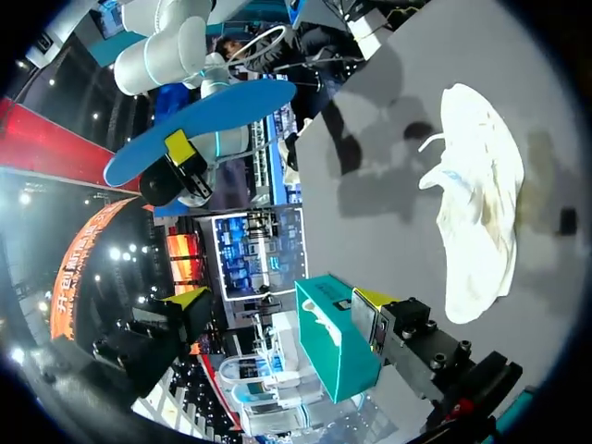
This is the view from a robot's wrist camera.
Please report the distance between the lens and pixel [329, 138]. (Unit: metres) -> 0.605
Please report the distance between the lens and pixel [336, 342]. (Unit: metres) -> 0.667
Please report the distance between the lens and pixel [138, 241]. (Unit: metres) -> 4.490
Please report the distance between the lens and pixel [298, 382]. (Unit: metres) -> 4.073
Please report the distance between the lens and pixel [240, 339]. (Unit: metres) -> 5.862
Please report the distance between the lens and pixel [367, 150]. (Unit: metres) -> 0.429
